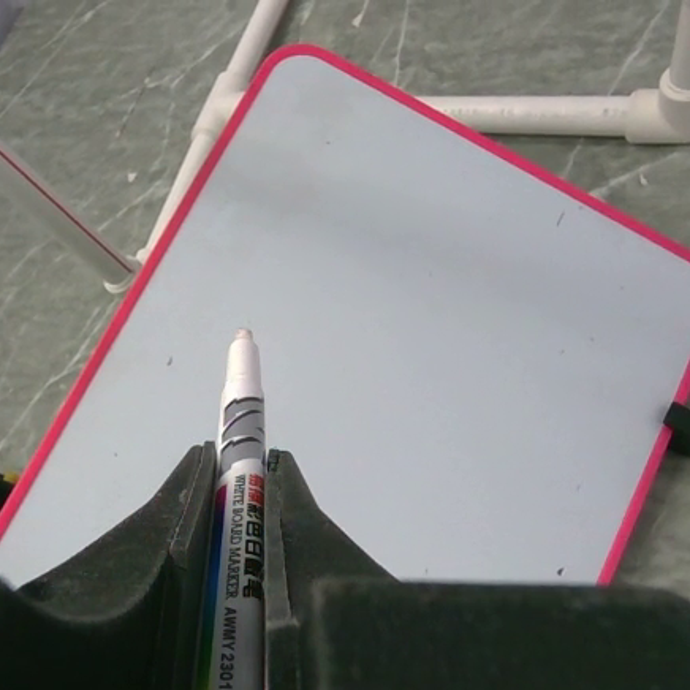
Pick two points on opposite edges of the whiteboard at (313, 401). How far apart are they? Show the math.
Real size ≈ 27.9 cm
Edge pixels: (125, 297), (613, 566)
Apparent size = √((613 − 125)² + (566 − 297)²) = 557 px
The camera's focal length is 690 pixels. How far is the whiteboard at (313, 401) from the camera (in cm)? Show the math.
Distance from the camera = focal length × real size / apparent size = 690 × 27.9 / 557 = 34.6 cm
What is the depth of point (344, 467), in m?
0.337
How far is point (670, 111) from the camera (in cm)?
41.9
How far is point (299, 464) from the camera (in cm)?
33.5
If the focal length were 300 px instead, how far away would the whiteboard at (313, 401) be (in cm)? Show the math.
Distance from the camera = focal length × real size / apparent size = 300 × 27.9 / 557 = 15.0 cm
